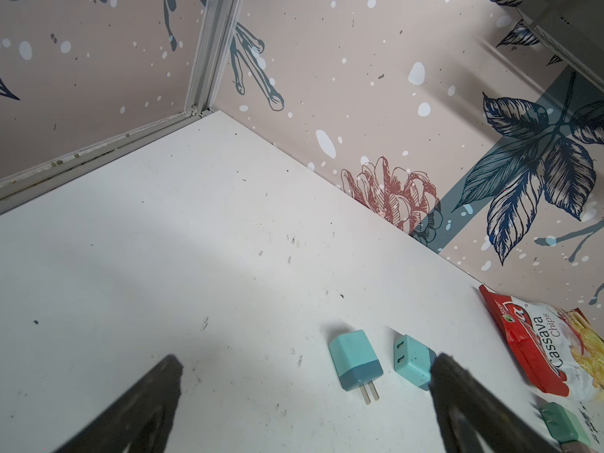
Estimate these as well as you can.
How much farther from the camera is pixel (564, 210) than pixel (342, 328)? approximately 21.4 cm
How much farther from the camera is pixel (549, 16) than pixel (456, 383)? approximately 20.3 cm
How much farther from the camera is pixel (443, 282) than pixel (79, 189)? approximately 24.7 cm
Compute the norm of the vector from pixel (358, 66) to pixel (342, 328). approximately 42.6 cm
